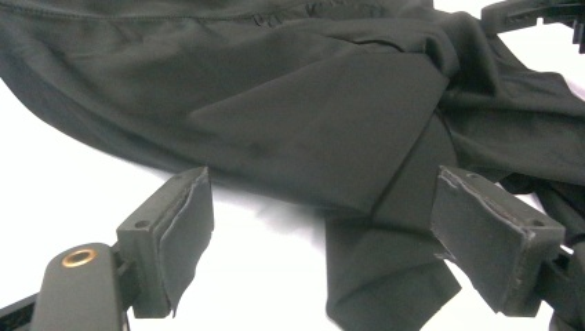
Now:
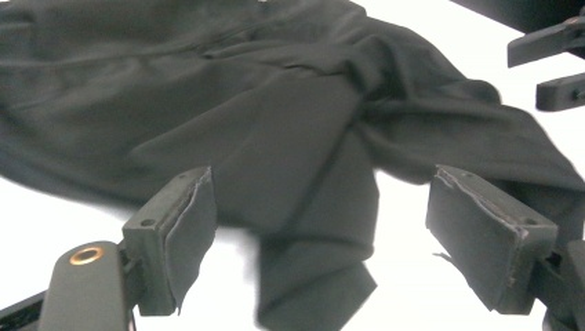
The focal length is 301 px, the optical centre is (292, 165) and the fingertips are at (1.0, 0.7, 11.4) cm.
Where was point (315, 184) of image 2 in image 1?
[397, 169]
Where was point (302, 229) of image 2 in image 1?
[380, 217]
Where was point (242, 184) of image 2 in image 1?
[316, 161]
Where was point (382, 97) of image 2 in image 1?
[455, 86]
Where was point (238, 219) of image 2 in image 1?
[308, 199]
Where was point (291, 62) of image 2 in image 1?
[364, 37]
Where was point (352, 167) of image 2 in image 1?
[434, 155]
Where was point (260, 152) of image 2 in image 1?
[336, 128]
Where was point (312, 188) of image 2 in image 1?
[394, 173]
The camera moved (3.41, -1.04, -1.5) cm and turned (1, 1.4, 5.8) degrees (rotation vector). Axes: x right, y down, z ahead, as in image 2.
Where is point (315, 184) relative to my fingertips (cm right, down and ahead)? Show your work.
Same point in image 1: (397, 169)
Lens distortion: small
Corrected for the turn = (397, 169) rotated by (-1, -1.4, -5.8) degrees = (389, 164)
Shift in x = 389 - 315 = 74 px
Pixels from centre = 389 - 292 = 97 px
Depth = (focal length * move right - pixels from centre * move ahead) / shift = (301 * 3.41 - 97 * (-1.5)) / 74 = (1026.41 - (-145.5)) / 74 = 1171.91 / 74 = 15.8 cm
Right of the camera = (x - centre x) * depth / focal length = (315 - 292) * 15.8 / 301 = 1.2 cm
Down from the camera = (y - centre y) * depth / focal length = (184 - 165) * 15.8 / 301 = 1.0 cm
From the fingertips = (right, down, depth) - fingertips = (1.2, 1.0, 15.8) - (1.0, 0.7, 11.4) = (0.2, 0.3, 4.4) cm
If I closed now, would that point be between the fingertips? no
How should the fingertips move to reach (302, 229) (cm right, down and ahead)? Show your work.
Same point in image 1: (380, 217)
Lens distortion: small
Corrected for the turn = (380, 217) rotated by (-1, -1.4, -5.8) degrees = (377, 213)
Shift in x = 377 - 302 = 75 px
Pixels from centre = 377 - 292 = 85 px
Depth = (focal length * move right - pixels from centre * move ahead) / shift = (301 * 3.41 - 85 * (-1.5)) / 75 = (1026.41 - (-127.5)) / 75 = 1153.91 / 75 = 15.4 cm
Right of the camera = (x - centre x) * depth / focal length = (302 - 292) * 15.4 / 301 = 0.5 cm
Down from the camera = (y - centre y) * depth / focal length = (229 - 165) * 15.4 / 301 = 3.3 cm
From the fingertips = (right, down, depth) - fingertips = (0.5, 3.3, 15.4) - (1.0, 0.7, 11.4) = (-0.5, 2.6, 4.0) cm
If I closed now, would that point be between the fingertips? no
